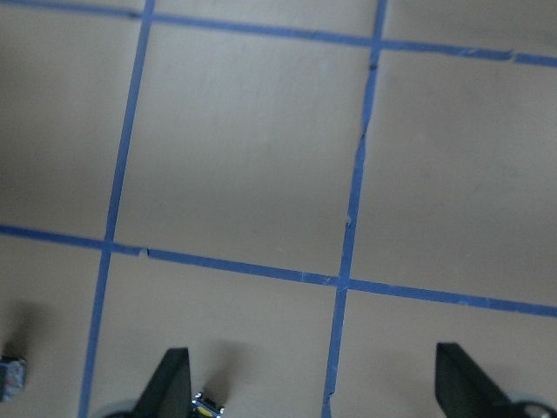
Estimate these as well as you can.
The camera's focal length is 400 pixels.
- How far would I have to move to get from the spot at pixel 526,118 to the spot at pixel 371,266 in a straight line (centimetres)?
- 20.7 centimetres.
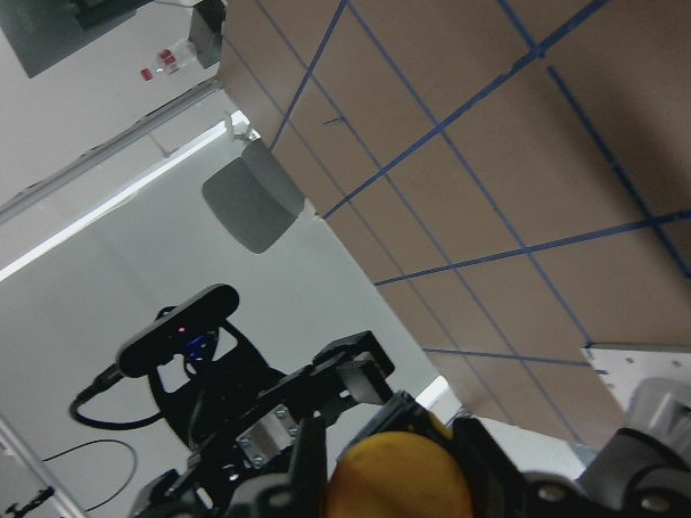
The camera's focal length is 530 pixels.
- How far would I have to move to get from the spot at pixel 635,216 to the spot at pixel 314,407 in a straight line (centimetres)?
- 51.9 centimetres.
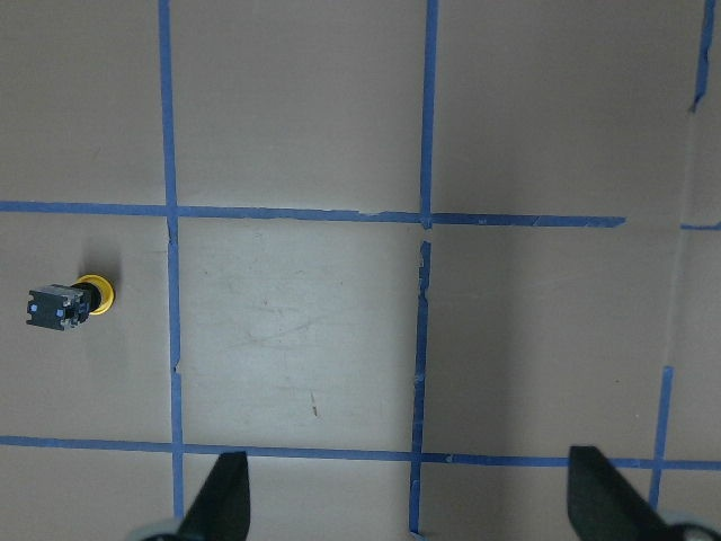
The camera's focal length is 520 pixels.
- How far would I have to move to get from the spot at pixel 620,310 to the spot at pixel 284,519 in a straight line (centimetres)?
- 39.7 centimetres.
